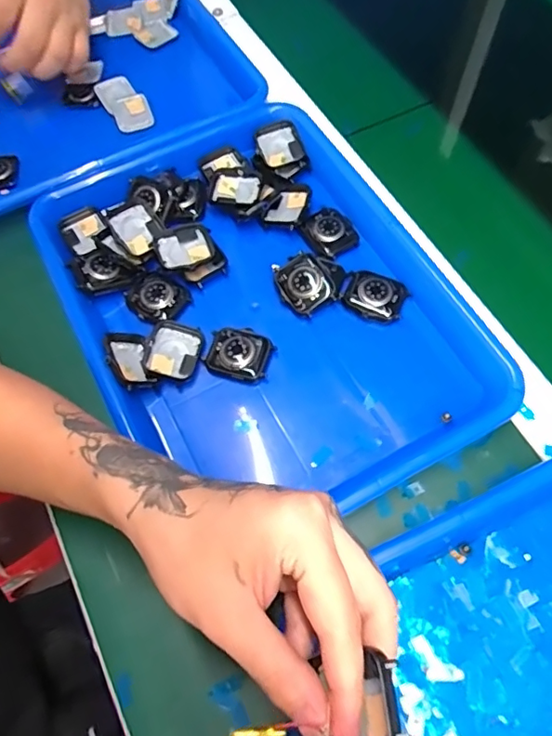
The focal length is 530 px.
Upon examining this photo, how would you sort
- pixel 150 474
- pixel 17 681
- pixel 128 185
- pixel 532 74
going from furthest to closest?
pixel 532 74 → pixel 128 185 → pixel 17 681 → pixel 150 474

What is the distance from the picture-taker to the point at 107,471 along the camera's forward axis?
9.98 inches

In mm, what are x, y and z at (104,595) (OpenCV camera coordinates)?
(-101, 134, 315)

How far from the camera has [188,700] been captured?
30.0 centimetres

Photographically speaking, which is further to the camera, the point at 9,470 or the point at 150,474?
the point at 9,470

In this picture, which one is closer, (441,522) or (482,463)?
(441,522)

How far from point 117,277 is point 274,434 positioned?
171mm

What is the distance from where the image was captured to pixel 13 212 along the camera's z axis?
44.6cm

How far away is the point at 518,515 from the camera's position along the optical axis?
333mm

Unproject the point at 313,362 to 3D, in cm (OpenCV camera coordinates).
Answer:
(2.7, -0.4, 38.6)

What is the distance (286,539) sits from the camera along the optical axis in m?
0.20

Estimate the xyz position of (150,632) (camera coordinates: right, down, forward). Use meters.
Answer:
(-0.073, 0.154, 0.311)

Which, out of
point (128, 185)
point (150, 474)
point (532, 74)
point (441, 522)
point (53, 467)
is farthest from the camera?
point (532, 74)

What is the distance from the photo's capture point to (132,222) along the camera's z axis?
42.2 centimetres

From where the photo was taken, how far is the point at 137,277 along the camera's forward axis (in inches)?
16.14

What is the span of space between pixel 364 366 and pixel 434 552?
0.13m

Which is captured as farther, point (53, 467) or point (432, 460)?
point (432, 460)

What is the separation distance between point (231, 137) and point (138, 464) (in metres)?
0.31

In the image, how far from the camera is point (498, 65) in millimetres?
817

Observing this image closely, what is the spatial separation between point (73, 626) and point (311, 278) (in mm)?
353

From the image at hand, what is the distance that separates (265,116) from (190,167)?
0.08 m

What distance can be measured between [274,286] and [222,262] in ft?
0.15

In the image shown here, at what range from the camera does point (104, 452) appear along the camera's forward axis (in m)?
0.27
